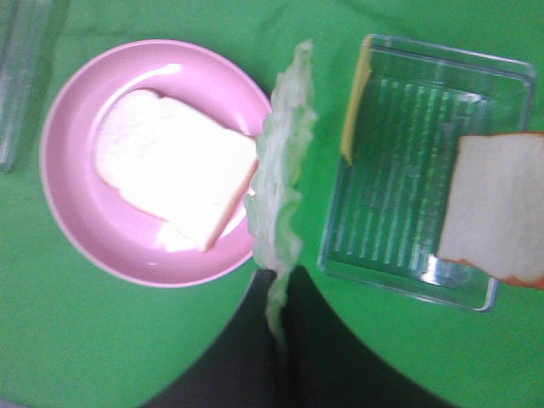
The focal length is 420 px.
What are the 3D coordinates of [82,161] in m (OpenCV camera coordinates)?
(-0.169, -0.024, 0.379)

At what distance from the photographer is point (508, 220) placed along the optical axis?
0.289 meters

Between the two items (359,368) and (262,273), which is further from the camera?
(262,273)

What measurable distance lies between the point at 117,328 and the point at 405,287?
25.9 cm

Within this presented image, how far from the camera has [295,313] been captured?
9.2 centimetres

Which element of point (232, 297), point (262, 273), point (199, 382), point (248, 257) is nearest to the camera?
point (199, 382)

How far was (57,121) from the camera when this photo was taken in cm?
36.5

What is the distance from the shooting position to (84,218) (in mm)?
372

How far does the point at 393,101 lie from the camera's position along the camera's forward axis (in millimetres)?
377

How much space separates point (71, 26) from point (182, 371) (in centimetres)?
32.7

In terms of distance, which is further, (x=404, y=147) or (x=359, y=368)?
(x=404, y=147)

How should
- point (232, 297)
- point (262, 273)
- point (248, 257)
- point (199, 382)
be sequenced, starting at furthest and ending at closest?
point (232, 297), point (248, 257), point (262, 273), point (199, 382)

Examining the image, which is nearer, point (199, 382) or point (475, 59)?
point (199, 382)

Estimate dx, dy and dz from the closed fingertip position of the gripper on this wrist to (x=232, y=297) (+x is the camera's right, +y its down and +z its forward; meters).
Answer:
(-0.036, 0.066, 0.260)

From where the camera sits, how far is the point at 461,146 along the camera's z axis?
1.199 ft

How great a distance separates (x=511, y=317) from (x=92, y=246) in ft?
1.191

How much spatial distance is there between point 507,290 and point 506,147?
5.35 inches

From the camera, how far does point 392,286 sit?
374mm

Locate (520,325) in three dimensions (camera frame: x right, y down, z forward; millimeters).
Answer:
(213, 118, 368)

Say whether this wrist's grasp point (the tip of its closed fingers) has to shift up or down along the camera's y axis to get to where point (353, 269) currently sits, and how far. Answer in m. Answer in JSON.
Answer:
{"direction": "down", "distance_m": 0.040}

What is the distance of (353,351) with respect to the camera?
76mm

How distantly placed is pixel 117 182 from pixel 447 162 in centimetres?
28.5

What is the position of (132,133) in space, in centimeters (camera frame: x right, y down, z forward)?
(-11.9, -4.7, 36.4)

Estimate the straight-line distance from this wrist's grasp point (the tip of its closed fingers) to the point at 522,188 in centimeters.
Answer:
23.3

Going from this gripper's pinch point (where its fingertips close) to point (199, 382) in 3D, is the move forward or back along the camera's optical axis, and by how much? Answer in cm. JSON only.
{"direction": "back", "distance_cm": 5.4}

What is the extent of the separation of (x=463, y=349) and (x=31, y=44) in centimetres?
47.0

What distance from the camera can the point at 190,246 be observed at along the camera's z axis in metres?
0.373
